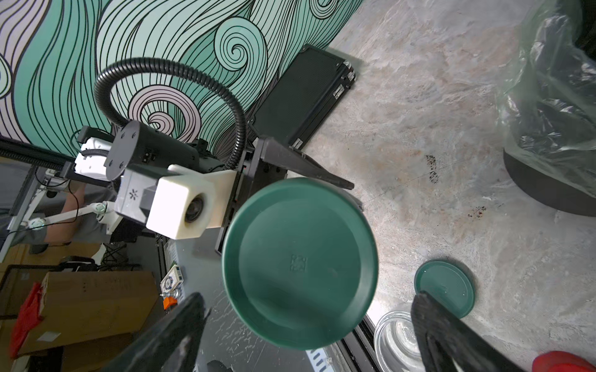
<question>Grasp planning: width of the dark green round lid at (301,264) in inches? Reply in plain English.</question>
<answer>It measures about 3.2 in.</answer>
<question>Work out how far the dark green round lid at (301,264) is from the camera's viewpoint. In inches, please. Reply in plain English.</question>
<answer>Depth: 4.4 in.</answer>
